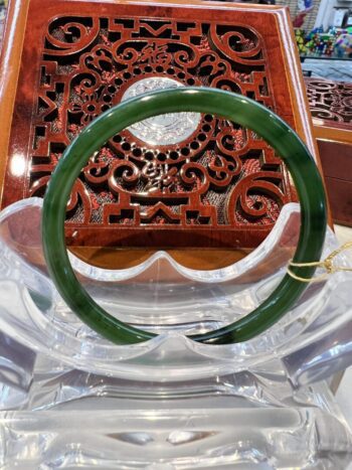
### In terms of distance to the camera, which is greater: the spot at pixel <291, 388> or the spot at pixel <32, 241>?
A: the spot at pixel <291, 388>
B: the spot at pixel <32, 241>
B

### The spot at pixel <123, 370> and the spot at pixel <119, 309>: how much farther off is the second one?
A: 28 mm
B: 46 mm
B

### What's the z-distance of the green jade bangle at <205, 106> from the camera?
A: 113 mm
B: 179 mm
B

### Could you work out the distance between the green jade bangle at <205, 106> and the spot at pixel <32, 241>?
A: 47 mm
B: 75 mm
B

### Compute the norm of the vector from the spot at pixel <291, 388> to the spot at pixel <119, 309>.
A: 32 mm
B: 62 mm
B

